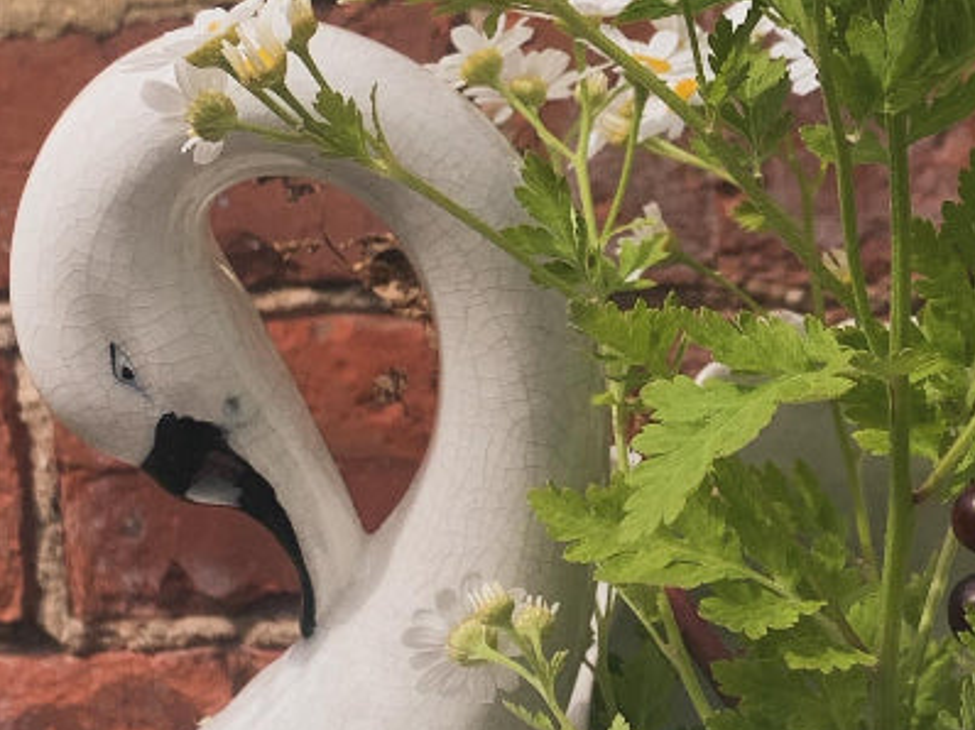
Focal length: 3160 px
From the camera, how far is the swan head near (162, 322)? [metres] 0.349 m
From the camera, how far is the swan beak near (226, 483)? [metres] 0.357 m
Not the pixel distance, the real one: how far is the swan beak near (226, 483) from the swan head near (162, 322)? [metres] 0.021 m
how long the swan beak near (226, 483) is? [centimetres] 2.9 cm
